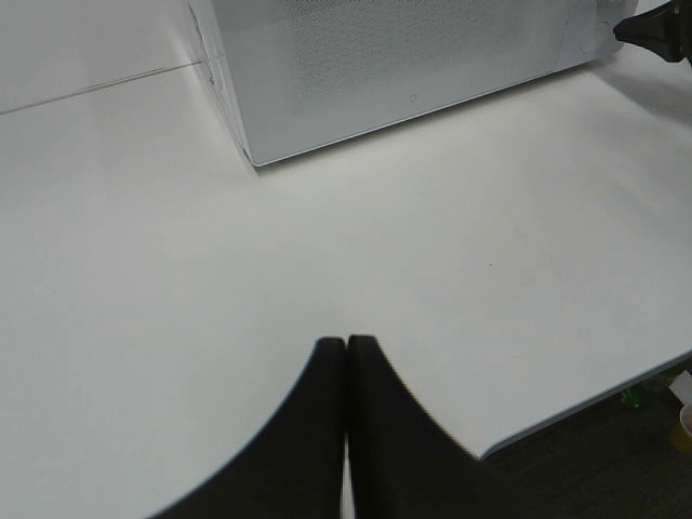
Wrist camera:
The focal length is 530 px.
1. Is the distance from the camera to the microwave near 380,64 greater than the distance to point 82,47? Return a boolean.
False
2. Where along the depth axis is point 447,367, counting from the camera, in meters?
0.384m
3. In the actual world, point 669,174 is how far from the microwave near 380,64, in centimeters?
28.4cm
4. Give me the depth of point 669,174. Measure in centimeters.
49.4cm
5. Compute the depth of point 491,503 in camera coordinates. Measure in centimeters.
6.0cm
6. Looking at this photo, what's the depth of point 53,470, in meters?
0.355m
